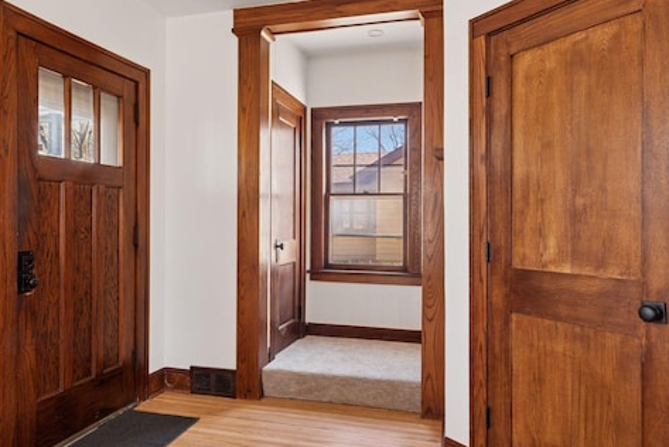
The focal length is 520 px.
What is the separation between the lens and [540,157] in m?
2.09

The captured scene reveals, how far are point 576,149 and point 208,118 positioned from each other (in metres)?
2.40

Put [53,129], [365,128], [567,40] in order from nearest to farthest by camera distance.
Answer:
[567,40] < [53,129] < [365,128]

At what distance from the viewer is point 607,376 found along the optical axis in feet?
6.08

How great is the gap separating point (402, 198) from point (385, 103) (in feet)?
2.72

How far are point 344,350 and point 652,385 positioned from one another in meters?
2.58

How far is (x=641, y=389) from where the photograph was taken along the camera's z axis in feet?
5.73

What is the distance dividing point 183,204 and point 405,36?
7.03 ft

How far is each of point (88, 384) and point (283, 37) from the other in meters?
2.77

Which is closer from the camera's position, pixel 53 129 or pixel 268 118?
pixel 53 129

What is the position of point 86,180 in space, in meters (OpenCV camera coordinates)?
(-1.39, -0.24, 2.87)

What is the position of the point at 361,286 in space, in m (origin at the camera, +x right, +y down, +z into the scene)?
(0.23, 0.55, 4.52)

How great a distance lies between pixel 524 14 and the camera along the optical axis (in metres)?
2.12

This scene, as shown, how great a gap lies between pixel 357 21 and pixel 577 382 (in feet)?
7.99

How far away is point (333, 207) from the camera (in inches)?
184

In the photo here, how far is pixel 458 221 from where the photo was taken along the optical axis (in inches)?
96.6

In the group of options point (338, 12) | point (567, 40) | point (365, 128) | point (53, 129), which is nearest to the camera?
point (567, 40)

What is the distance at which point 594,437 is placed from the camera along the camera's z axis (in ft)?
6.25

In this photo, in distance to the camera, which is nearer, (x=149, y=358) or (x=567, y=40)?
(x=567, y=40)

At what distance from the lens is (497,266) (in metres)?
2.27

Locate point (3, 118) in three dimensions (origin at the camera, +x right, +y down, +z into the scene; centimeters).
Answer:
(-150, -48, 231)

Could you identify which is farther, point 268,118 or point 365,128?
point 365,128

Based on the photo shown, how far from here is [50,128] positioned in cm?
264
